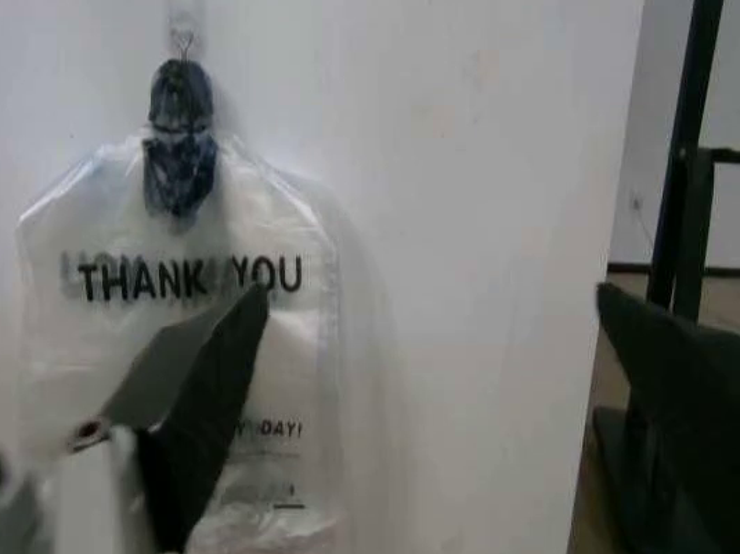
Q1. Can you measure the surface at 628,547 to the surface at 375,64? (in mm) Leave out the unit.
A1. 788

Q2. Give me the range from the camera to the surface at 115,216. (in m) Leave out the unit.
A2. 0.477

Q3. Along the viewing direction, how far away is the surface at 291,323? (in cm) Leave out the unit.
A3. 48.9

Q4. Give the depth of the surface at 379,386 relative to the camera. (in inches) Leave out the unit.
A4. 22.2

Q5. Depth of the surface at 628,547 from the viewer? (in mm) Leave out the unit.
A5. 803

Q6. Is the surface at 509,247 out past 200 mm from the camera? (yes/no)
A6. Yes.

